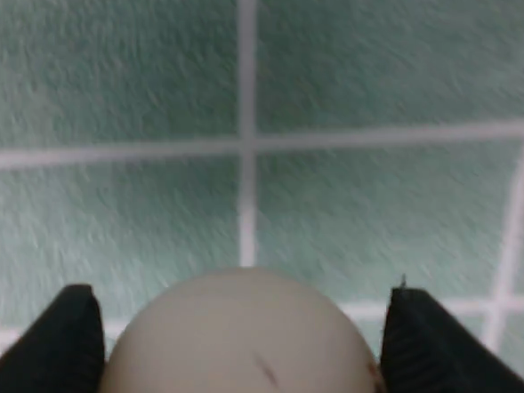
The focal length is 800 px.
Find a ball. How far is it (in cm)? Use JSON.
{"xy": [244, 376], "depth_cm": 9.1}
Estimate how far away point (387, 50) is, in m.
0.105
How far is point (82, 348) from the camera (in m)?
0.099
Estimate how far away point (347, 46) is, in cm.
10.5
